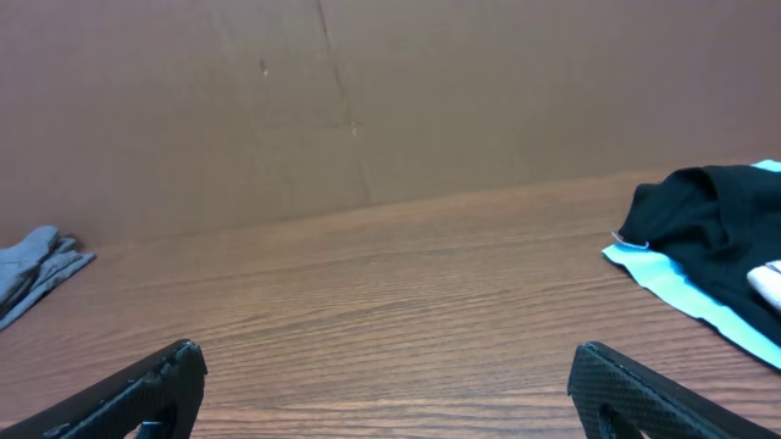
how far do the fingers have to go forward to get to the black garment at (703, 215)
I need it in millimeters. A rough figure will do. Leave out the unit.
266
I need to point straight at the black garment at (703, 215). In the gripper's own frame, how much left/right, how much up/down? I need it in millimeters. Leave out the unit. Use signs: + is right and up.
[295, -79]
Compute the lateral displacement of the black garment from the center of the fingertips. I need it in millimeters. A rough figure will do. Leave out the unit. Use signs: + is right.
295
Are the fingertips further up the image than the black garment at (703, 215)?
no
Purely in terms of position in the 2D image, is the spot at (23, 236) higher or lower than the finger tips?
higher
